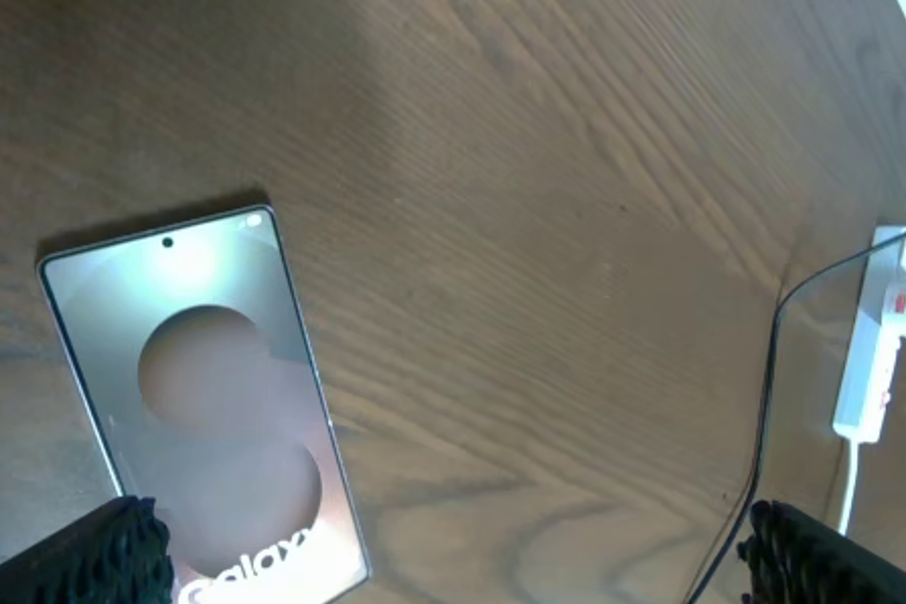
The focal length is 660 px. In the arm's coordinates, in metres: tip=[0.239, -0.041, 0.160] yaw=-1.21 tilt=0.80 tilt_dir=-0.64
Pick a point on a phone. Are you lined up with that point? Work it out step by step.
Phone: at (171, 296)
Where the gripper would land if it went straight down: (141, 379)
Gap right in the image ≈ 0.009 m
Gap up in the image ≈ 0.029 m
Image right, in the arm's axes = (cos(yaw), sin(yaw)) = (cos(-1.21), sin(-1.21)) = (0.353, -0.936)
Image up, in the arm's axes = (-sin(yaw), cos(yaw)) = (0.936, 0.353)
Move = gap right × image right + gap up × image up = 0.009 × (0.353, -0.936) + 0.029 × (0.936, 0.353) = (0.030, 0.002) m
New position = tip + move = (0.239, -0.041) + (0.030, 0.002) = (0.269, -0.039) m
Distance to move = √(0.030² + 0.002²) = 0.030 m
Lined up (within 0.02 m)? 0.030 ≥ 0.02, so no
